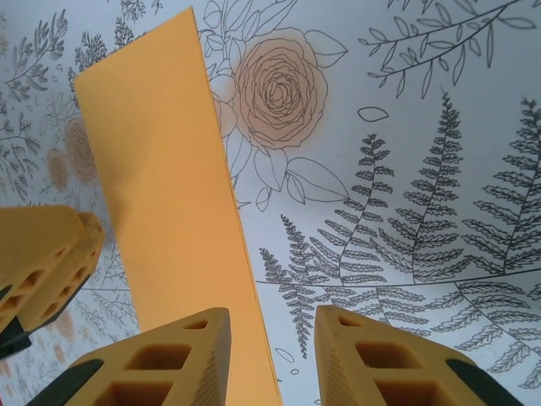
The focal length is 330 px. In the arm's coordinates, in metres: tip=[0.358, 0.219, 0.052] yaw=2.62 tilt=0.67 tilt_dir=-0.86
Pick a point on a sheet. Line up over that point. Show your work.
Sheet: pixel (161, 186)
Going straight down, the gripper lands at: (332, 275)
Gap right in the image ≈ -0.094 m
Gap up in the image ≈ 0.023 m
Image right, in the arm's axes = (cos(yaw), sin(yaw)) = (cos(2.62), sin(2.62)) = (-0.867, 0.498)
Image up, in the arm's axes = (-sin(yaw), cos(yaw)) = (-0.498, -0.867)
Move = gap right × image right + gap up × image up = -0.094 × (-0.867, 0.498) + 0.023 × (-0.498, -0.867) = (0.070, -0.067) m
New position = tip + move = (0.358, 0.219) + (0.070, -0.067) = (0.428, 0.152) m
Distance to move = √(0.070² + (-0.067)²) = 0.097 m
Lined up before the move (within 0.02 m)? 0.097 ≥ 0.02, so no
